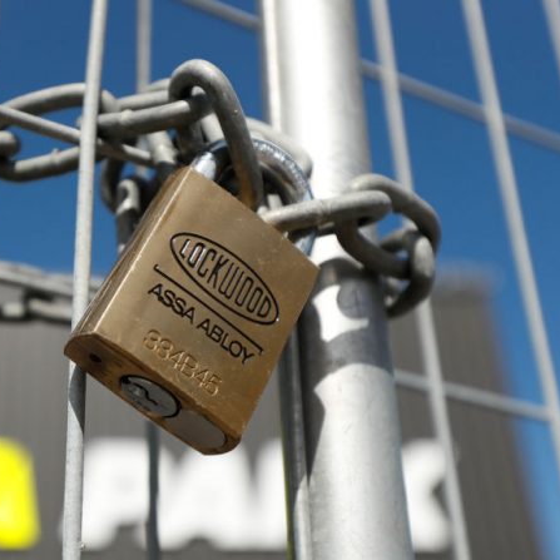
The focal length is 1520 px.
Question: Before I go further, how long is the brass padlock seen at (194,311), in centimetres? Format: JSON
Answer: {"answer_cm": 8.2}

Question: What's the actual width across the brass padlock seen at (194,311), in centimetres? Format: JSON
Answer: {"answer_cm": 5.2}

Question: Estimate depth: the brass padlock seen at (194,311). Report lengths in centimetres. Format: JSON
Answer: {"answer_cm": 41.3}

